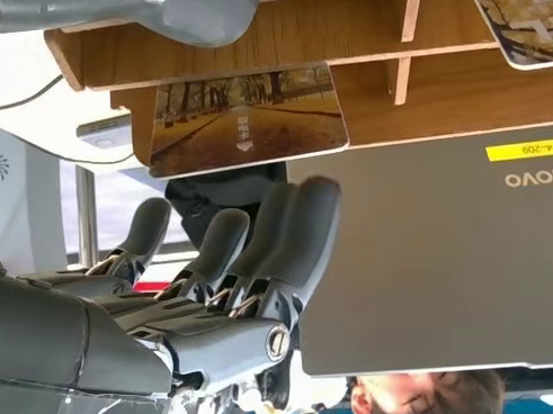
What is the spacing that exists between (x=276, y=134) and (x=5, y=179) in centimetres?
150.7

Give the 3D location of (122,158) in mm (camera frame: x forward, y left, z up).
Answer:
(625, 203, 65)

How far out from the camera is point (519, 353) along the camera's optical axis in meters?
0.290

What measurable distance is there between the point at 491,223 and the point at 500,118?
7.07 inches

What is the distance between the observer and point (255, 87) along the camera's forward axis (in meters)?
0.148

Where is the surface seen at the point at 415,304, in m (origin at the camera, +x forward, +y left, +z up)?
(0.313, -0.087, -0.062)

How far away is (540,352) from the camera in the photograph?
11.38 inches

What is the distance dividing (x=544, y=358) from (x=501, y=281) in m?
0.049

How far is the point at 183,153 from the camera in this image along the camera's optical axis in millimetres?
134

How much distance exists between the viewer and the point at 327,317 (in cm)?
31.8

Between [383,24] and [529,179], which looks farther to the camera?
[529,179]

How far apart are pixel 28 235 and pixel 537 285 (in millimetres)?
1359

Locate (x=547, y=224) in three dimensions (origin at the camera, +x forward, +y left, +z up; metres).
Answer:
(0.323, -0.174, -0.011)

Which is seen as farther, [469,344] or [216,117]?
[469,344]

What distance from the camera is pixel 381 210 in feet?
1.139

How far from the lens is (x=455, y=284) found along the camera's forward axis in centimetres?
31.5

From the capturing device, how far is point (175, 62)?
150mm

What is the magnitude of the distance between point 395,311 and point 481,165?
12.3cm

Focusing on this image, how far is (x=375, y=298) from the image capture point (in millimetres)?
319

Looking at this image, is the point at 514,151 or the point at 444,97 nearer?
the point at 444,97

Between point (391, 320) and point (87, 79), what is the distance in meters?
0.235
